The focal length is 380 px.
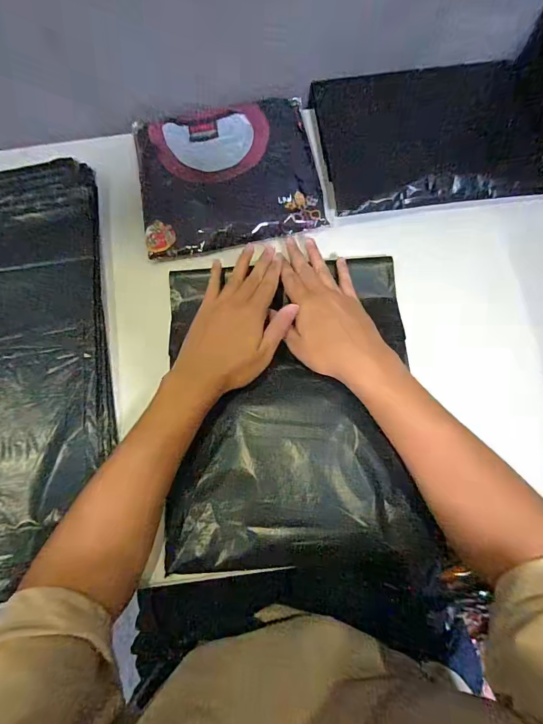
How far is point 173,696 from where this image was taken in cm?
30.1

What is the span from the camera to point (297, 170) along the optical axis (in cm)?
51.3

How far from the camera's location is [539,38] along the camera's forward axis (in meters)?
0.464

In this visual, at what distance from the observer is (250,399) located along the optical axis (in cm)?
42.1

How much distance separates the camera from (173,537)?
15.32 inches

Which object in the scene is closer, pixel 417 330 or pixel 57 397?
pixel 57 397

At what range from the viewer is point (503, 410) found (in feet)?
1.650

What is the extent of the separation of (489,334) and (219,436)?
0.395m

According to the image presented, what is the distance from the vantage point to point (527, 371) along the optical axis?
0.482 metres

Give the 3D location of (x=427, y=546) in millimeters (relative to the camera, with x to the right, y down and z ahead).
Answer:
(150, 176, 369)

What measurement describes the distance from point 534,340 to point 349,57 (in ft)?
1.613

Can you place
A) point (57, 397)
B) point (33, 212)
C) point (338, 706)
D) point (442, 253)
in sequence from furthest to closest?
point (442, 253) → point (33, 212) → point (57, 397) → point (338, 706)

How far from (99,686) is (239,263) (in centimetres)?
41.0

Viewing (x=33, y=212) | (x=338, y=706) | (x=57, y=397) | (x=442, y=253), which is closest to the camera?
(x=338, y=706)

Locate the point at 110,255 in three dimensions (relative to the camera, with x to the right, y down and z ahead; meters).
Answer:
(-0.215, -0.142, 0.501)

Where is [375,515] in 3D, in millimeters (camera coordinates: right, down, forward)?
(106, 155, 389)

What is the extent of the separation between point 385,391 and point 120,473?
0.846 feet

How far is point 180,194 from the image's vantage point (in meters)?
0.508

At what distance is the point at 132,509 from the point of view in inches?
13.37

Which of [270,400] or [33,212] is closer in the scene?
[270,400]

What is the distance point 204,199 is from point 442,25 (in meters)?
0.413

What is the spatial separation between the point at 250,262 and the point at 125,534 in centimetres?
31.4

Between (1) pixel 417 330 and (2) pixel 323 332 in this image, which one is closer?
(2) pixel 323 332
